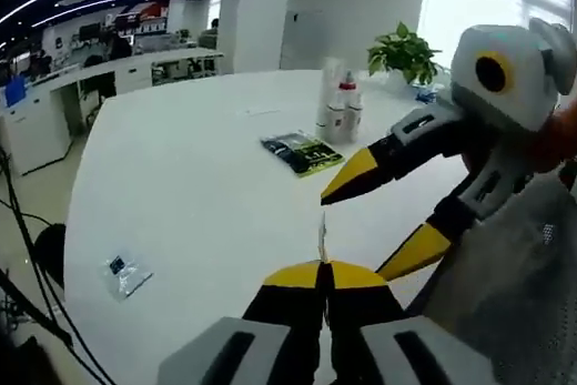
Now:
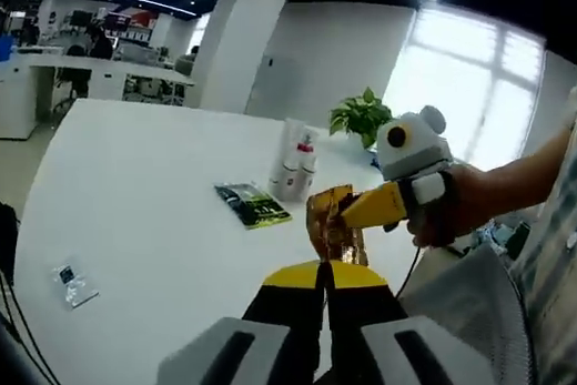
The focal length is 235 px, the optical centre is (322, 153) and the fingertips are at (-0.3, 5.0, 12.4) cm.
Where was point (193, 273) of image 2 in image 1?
[247, 232]
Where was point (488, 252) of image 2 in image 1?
[555, 184]
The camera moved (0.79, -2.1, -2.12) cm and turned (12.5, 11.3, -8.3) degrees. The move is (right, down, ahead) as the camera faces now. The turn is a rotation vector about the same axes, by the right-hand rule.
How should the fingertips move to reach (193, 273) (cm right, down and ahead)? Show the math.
In image 1: (247, 232)
Lens distortion: too large to triangulate
Depth by eye ~ 23.6 cm
Right of the camera ~ -16.3 cm
Down from the camera ~ 15.2 cm
Offset = (right, down, depth) - fingertips = (-16.3, 15.2, 23.6) - (-0.3, 5.0, 12.4) = (-16.0, 10.2, 11.2) cm
Would closing now pinch that exact spot? no
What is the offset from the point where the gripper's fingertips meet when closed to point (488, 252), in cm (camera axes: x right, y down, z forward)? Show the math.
In image 1: (555, 184)
Lens distortion: too large to triangulate
Depth by eye ~ 23.0 cm
Right of the camera ~ 21.8 cm
Down from the camera ~ 13.0 cm
Offset = (right, down, depth) - fingertips = (21.8, 13.0, 23.0) - (-0.3, 5.0, 12.4) = (22.1, 8.0, 10.6) cm
Would closing now pinch that exact spot? no
